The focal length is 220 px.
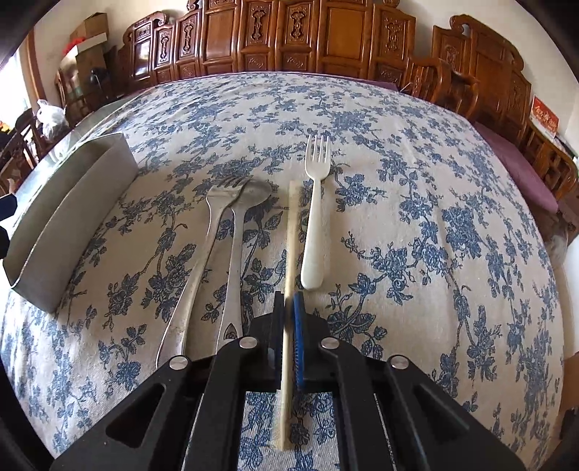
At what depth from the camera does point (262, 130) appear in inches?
9.91

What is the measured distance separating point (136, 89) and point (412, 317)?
2037mm

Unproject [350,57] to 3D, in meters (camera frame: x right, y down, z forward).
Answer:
(0.309, -0.931, 0.783)

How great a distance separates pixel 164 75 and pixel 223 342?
1.721 meters

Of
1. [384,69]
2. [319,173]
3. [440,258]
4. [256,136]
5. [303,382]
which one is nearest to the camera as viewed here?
[303,382]

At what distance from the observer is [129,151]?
0.623 ft

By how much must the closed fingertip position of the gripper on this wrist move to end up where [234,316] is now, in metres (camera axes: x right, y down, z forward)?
(-0.033, 0.006, -0.005)

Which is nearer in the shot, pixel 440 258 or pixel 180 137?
pixel 440 258

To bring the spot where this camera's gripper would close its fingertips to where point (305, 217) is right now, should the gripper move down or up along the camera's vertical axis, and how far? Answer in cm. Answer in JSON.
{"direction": "up", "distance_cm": 5.7}

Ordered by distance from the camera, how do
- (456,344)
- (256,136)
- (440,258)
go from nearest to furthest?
(456,344) → (440,258) → (256,136)

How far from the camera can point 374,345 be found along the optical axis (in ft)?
0.375

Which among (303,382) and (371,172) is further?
(371,172)

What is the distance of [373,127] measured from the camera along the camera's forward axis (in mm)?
267

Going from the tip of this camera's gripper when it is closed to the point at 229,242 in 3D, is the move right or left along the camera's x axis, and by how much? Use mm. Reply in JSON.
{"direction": "left", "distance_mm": 43}

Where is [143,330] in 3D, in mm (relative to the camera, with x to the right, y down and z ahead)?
(-95, 56, 117)

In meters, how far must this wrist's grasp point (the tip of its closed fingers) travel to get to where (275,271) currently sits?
0.025

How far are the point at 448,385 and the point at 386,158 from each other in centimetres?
22.6

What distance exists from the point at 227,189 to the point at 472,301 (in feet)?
0.716

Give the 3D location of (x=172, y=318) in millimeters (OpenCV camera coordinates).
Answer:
(-74, 47, 123)

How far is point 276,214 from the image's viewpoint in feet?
0.560

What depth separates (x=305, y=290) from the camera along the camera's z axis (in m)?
0.136

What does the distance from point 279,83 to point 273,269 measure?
44.5 centimetres

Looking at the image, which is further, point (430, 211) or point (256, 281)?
point (430, 211)

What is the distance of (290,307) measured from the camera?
12.2 cm

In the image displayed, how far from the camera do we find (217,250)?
0.152 m

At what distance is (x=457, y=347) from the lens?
0.349ft

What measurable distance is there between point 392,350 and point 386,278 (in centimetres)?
4.9
